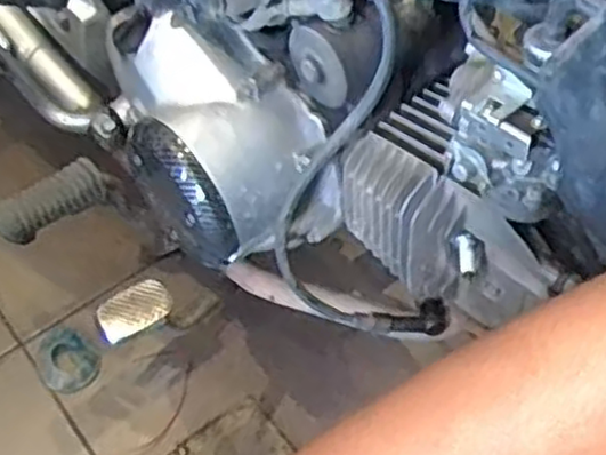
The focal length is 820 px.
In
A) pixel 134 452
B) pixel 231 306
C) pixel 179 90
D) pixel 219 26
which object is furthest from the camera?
pixel 231 306

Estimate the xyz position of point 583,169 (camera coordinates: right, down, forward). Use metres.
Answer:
(0.118, -0.024, 0.345)

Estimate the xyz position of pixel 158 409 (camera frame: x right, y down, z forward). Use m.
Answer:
(-0.152, 0.191, 0.852)

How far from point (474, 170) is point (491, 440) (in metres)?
0.23

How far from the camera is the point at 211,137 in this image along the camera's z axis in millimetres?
564

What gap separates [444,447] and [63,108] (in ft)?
1.93

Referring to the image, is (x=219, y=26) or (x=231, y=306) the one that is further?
(x=231, y=306)

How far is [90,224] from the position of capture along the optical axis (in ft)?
3.14

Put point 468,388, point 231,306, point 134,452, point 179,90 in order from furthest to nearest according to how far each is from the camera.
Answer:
point 231,306, point 134,452, point 179,90, point 468,388

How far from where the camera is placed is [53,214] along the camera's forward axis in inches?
24.17

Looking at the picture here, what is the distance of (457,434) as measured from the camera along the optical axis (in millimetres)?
234

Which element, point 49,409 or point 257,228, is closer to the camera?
point 257,228

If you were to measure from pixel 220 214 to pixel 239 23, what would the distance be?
0.429 feet

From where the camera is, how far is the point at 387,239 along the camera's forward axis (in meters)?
0.58

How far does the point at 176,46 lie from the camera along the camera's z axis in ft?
1.99

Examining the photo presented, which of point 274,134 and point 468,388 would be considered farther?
point 274,134

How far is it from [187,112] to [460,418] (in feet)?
1.30

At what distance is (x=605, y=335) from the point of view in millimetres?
222

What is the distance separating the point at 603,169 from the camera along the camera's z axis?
33.2cm

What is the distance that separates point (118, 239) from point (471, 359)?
2.541 feet

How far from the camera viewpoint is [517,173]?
42.8 centimetres

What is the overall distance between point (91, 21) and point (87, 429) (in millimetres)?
415

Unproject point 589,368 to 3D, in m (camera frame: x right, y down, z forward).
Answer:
(0.077, 0.038, 0.221)
